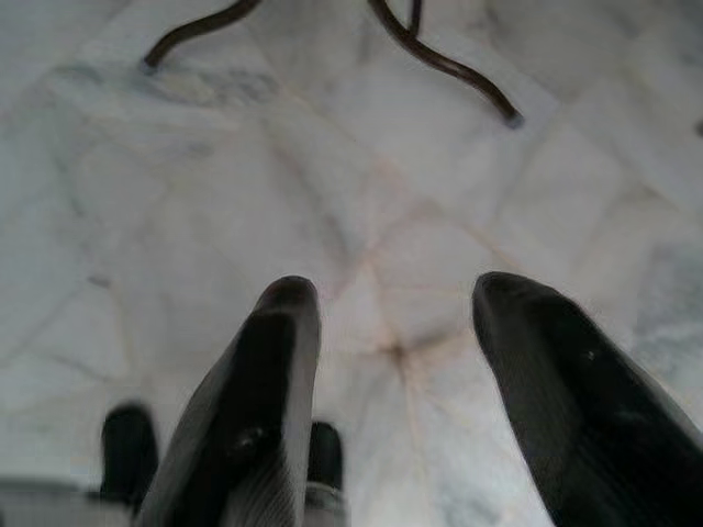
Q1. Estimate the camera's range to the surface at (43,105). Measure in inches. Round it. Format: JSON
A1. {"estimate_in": 32}

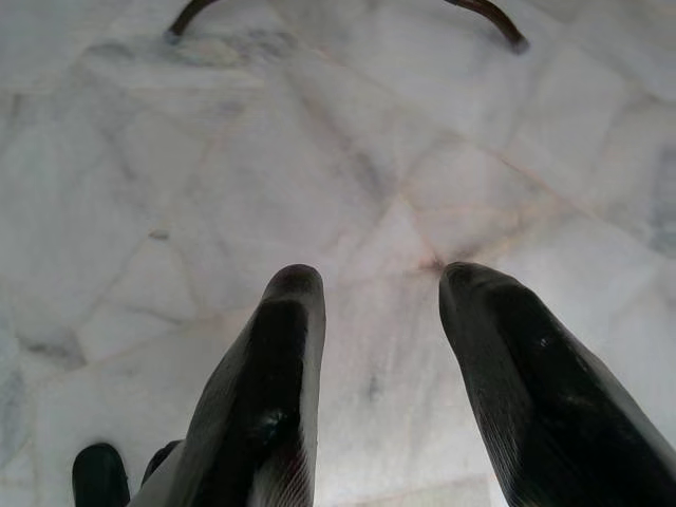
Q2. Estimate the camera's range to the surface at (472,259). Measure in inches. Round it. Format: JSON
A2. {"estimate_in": 27}

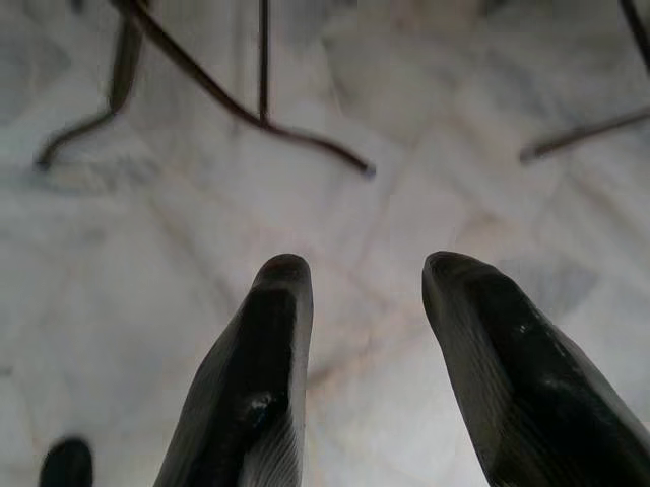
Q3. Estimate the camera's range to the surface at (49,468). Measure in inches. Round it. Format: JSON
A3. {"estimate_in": 24}

